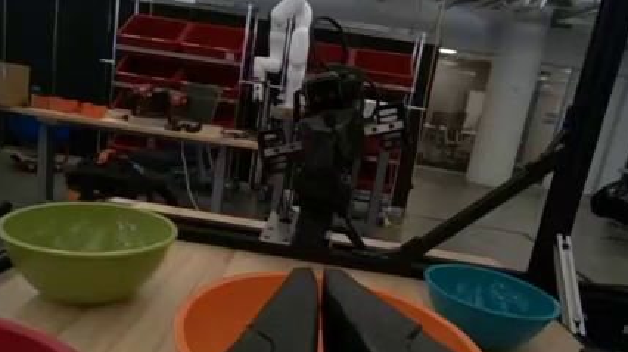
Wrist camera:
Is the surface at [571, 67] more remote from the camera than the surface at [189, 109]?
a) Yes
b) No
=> a)
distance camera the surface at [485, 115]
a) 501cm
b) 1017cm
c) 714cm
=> a)
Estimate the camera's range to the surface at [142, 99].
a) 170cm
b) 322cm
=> b)
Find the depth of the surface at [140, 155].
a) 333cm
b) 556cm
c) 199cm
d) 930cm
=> a)
